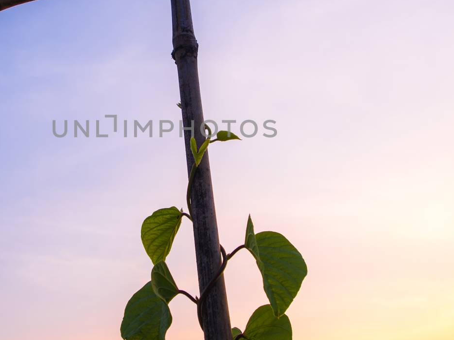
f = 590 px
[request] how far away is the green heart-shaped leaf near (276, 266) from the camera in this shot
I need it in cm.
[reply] Approximately 54.9 centimetres.
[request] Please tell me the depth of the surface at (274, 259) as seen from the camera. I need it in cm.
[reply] The surface at (274, 259) sits about 55.4 centimetres away.
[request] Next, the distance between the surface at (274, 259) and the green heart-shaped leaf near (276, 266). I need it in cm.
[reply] The distance is about 0.7 centimetres.
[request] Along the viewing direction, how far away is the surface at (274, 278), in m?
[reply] That's 0.543 metres.
